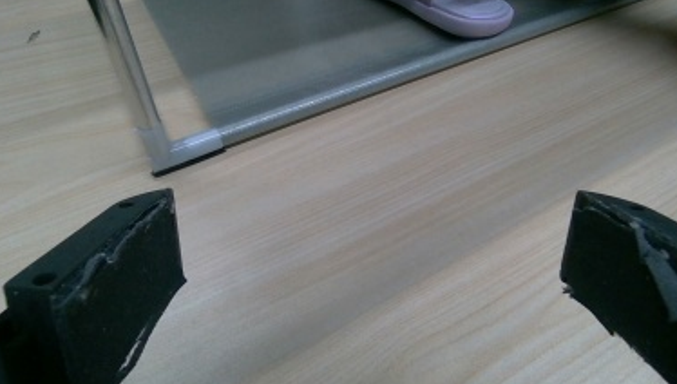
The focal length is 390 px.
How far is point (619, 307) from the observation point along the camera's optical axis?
0.08 meters

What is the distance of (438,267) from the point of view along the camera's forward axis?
0.548 feet

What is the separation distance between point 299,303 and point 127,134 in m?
0.13

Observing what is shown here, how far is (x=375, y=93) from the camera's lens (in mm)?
237

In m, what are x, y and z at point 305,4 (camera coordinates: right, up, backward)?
(-0.026, 0.145, -0.300)

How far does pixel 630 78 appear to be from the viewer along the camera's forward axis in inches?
10.16

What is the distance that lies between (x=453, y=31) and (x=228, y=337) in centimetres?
22.8

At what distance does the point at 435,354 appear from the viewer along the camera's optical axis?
0.14m

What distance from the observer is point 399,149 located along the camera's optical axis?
20.9 centimetres

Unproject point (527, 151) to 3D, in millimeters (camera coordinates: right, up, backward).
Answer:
(102, 22, -212)

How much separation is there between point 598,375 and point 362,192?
11.5 cm

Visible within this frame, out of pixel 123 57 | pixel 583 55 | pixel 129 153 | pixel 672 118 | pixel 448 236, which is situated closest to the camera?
pixel 123 57

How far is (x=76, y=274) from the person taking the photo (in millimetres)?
60

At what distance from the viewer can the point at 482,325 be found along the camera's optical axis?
15.2cm

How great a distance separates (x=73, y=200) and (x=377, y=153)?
0.15 meters

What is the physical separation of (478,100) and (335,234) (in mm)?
130

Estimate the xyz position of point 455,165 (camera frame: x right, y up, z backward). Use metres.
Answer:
(0.060, 0.014, -0.203)

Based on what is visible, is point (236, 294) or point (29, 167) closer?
point (236, 294)

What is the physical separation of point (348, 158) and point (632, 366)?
14.3 centimetres

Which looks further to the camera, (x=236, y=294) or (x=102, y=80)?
(x=102, y=80)

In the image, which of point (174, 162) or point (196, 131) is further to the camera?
point (196, 131)

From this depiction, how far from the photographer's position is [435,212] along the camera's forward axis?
0.604ft

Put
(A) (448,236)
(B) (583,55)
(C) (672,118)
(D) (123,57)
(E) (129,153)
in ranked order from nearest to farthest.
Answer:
1. (D) (123,57)
2. (A) (448,236)
3. (E) (129,153)
4. (C) (672,118)
5. (B) (583,55)
